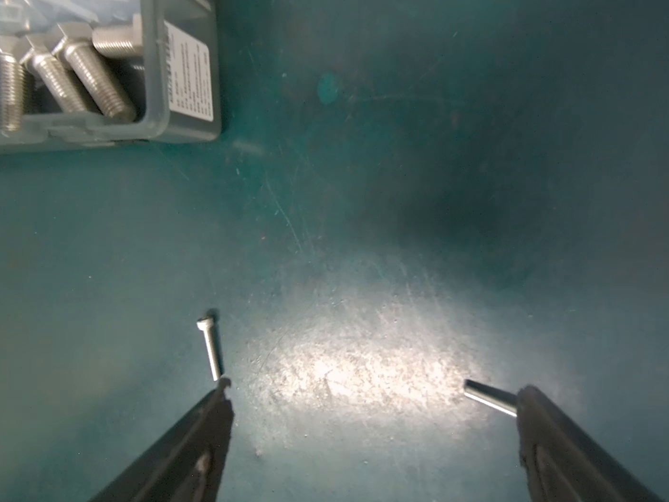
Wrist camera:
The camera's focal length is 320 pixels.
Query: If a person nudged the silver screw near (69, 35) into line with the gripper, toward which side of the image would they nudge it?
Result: right
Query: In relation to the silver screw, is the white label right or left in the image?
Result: right
